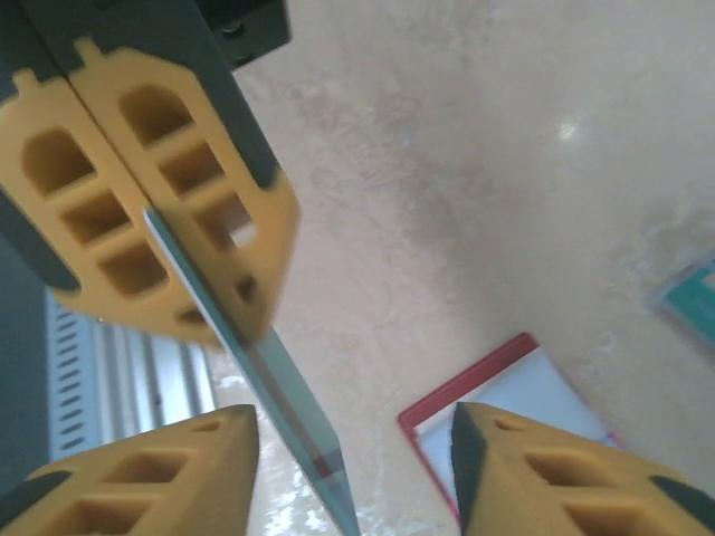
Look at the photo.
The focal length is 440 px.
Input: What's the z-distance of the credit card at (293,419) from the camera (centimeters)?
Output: About 9.5 centimeters.
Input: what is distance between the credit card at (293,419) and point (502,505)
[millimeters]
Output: Just about 46 millimeters.
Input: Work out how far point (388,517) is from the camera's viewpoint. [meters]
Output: Close to 0.264 meters.
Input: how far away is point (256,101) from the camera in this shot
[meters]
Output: It's roughly 0.438 meters from the lens.
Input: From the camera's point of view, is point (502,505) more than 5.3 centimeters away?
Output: yes
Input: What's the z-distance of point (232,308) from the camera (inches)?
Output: Roughly 3.6 inches from the viewpoint.
